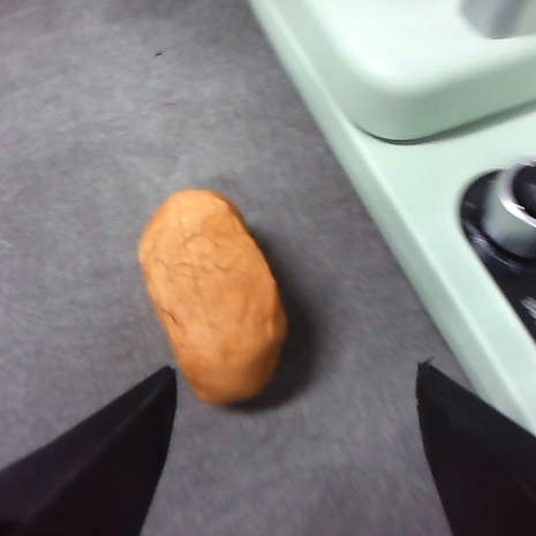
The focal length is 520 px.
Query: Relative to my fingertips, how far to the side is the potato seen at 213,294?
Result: 32 mm left
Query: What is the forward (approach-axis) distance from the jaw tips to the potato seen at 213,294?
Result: Around 76 mm
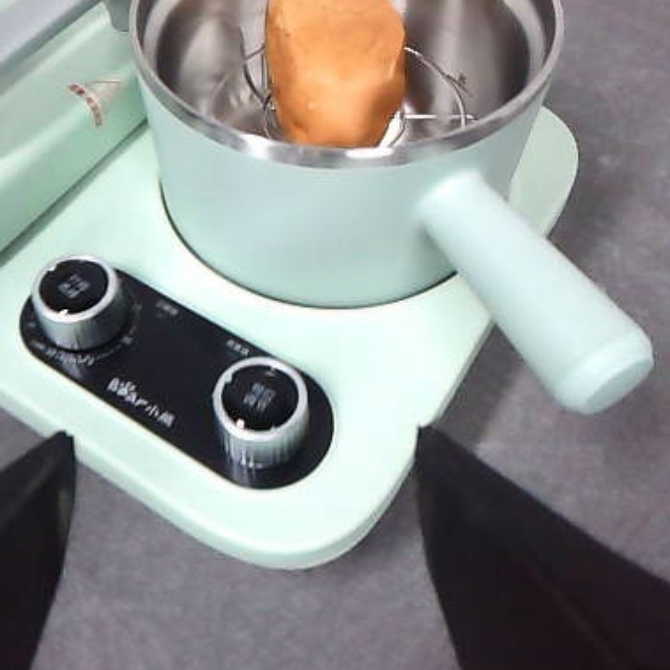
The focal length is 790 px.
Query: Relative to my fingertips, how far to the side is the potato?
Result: 34 mm right
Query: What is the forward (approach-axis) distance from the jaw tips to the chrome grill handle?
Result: Around 230 mm
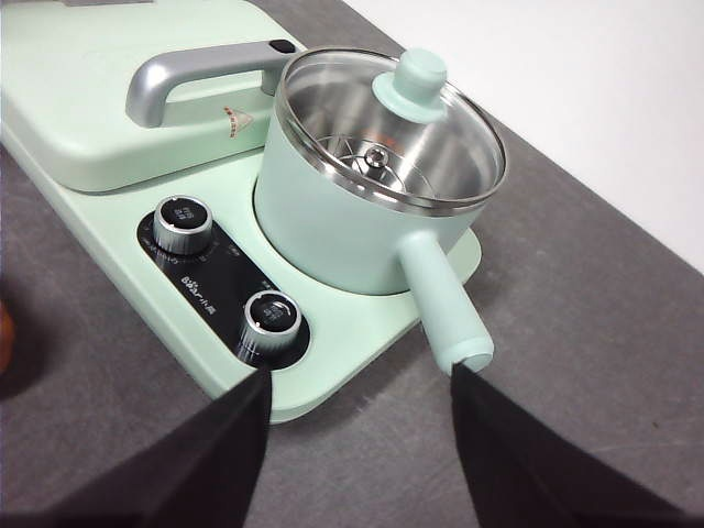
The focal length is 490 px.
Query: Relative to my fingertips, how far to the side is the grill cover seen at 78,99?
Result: 179 mm left
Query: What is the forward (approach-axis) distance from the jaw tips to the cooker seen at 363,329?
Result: Around 178 mm
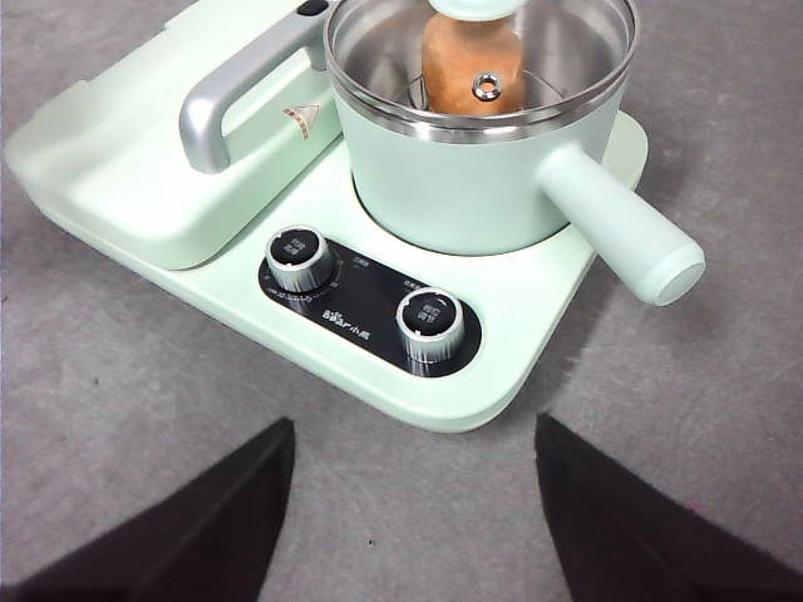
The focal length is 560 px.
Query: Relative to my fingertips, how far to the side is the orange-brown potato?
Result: 28 mm right
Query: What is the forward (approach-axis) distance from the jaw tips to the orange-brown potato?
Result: Around 208 mm
